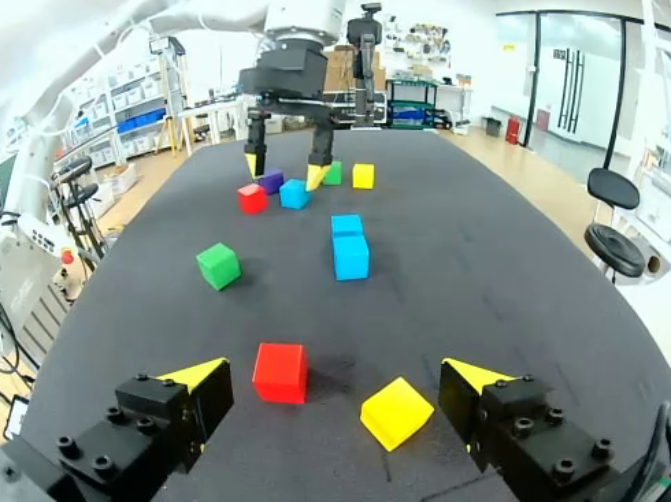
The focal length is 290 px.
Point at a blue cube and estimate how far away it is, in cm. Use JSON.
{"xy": [351, 248], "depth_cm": 26.5}
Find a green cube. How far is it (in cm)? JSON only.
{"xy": [219, 264], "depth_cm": 25.2}
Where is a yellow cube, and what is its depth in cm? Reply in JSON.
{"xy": [396, 412], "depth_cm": 14.4}
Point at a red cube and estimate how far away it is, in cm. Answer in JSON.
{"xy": [280, 367], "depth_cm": 16.8}
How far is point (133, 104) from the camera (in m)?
3.027
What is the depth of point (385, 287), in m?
0.268
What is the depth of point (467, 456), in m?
0.142
